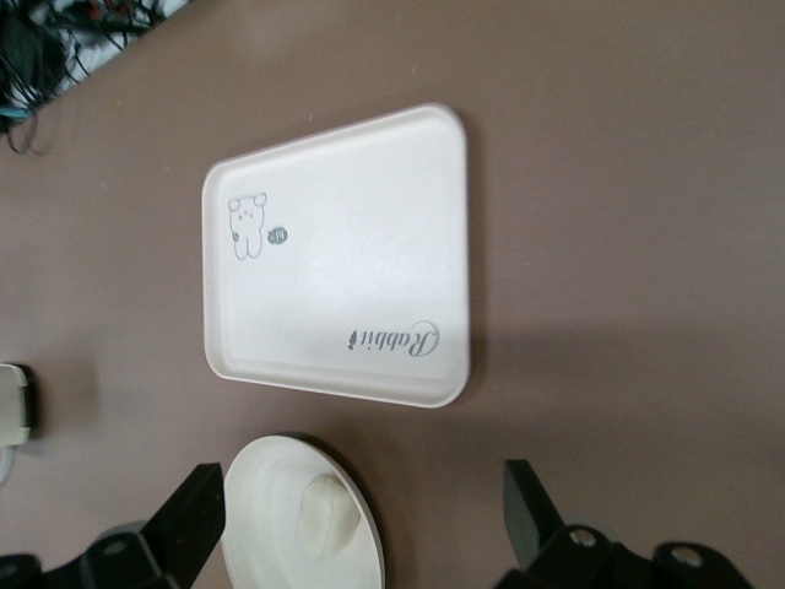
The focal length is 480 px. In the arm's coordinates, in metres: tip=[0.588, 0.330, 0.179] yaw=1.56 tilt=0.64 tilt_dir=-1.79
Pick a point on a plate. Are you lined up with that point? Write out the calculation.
Plate: at (264, 502)
Going straight down, the gripper lands at: (539, 387)
Offset right in the picture ≈ -0.258 m
Offset up in the picture ≈ -0.131 m
Picture right, in the arm's axes = (cos(yaw), sin(yaw)) = (cos(1.56), sin(1.56)) = (0.011, 1.000)
Picture up, in the arm's axes = (-sin(yaw), cos(yaw)) = (-1.000, 0.011)
Move = offset right × picture right + offset up × picture up = -0.258 × (0.011, 1.000) + (-0.131) × (-1.000, 0.011) = (0.128, -0.259) m
New position = tip + move = (0.588, 0.330) + (0.128, -0.259) = (0.716, 0.071) m
Distance to move = √(0.128² + (-0.259)²) = 0.289 m
Lined up (within 0.02 m)? 0.289 ≥ 0.02, so no
